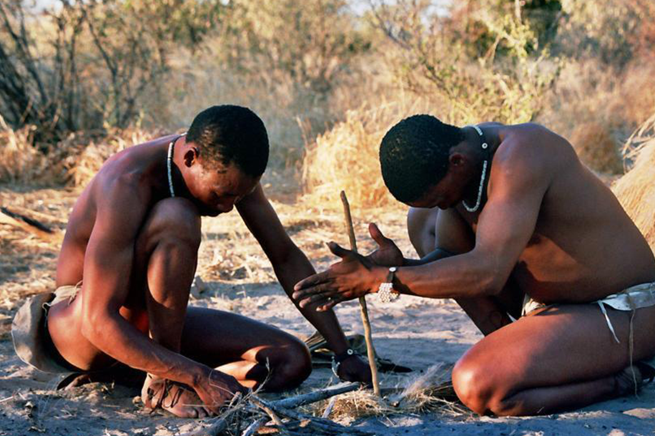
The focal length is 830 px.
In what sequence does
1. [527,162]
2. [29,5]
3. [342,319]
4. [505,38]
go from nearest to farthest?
[527,162], [342,319], [29,5], [505,38]

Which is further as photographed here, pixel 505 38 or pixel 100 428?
pixel 505 38

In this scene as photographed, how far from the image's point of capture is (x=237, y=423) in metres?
2.40

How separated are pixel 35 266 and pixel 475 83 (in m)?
4.98

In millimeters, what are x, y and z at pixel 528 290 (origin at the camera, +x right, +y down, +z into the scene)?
(720, 259, 2938)

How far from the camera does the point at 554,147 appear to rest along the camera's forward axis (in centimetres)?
270

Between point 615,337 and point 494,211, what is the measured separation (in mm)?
676

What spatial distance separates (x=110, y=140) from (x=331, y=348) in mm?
5962

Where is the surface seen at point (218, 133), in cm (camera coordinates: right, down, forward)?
(-35, -27, 267)

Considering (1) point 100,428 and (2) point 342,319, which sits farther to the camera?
(2) point 342,319

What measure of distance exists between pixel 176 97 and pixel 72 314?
784 centimetres

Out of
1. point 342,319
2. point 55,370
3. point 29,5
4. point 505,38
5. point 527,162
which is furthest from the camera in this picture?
point 505,38

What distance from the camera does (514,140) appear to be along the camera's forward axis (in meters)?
2.67

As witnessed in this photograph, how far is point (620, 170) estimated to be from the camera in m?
8.45

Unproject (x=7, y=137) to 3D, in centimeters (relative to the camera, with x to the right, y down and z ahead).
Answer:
(-323, -81, 839)

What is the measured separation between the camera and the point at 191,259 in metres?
2.77

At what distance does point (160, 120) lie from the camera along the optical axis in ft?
32.0

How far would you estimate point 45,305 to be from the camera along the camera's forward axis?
10.3 ft

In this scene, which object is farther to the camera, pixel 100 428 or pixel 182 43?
pixel 182 43

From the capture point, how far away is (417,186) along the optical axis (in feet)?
8.59

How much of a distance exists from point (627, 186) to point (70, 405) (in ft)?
9.44

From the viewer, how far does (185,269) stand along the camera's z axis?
276 centimetres

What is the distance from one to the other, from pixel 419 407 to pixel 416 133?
3.08 ft
